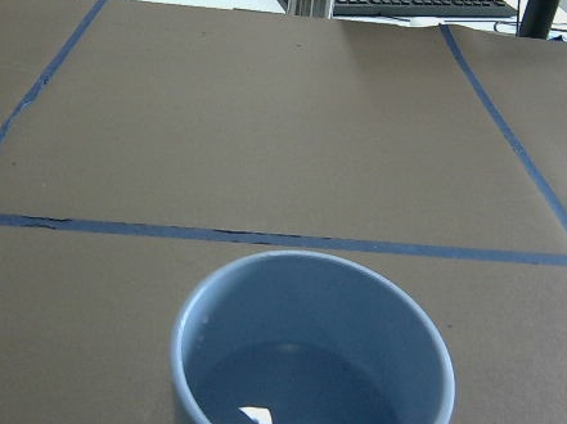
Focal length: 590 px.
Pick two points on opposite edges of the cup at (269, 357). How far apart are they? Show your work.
Physical size ≈ 7.8 cm
Endpoints: (171, 357), (448, 357)
Apparent size = 448 - 171 = 277 px
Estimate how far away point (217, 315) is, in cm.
19.4
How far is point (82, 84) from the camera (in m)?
0.506
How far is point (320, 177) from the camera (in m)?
0.426
